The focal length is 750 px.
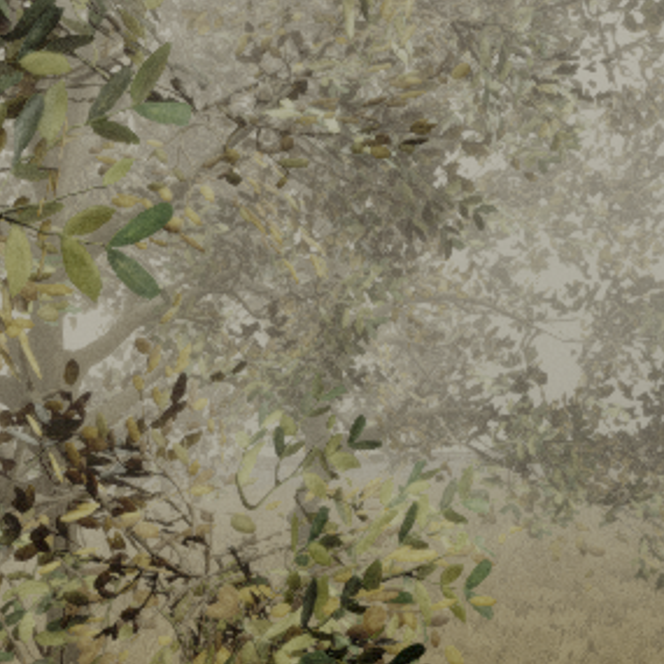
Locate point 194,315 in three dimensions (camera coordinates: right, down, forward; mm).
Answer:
(-1396, -210, 7825)

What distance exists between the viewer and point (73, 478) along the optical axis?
3692 millimetres

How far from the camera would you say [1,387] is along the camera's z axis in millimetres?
7375

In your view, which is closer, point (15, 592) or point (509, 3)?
point (15, 592)

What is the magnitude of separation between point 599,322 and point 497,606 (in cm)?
538

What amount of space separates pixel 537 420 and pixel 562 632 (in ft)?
12.0

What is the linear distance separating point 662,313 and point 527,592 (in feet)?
16.5

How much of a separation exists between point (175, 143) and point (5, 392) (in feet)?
17.2

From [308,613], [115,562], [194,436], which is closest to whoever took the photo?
[308,613]

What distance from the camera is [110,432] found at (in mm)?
3767

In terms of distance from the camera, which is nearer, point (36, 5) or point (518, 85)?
point (36, 5)

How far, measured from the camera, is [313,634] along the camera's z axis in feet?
9.42

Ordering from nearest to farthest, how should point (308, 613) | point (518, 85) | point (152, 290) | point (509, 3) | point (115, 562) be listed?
point (152, 290)
point (308, 613)
point (115, 562)
point (518, 85)
point (509, 3)

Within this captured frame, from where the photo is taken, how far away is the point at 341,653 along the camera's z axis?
287 centimetres

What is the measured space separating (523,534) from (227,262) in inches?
418

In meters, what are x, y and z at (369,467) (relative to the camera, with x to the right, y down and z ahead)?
(1.38, 4.55, 26.44)

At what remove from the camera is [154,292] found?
1.76 metres

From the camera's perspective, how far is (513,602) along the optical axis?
39.1 ft

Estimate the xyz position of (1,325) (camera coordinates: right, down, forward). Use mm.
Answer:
(-897, -32, 2107)

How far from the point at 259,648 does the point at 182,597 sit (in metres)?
0.93

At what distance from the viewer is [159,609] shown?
3563mm

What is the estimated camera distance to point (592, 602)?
1130cm

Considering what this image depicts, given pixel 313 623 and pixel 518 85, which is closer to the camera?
pixel 518 85
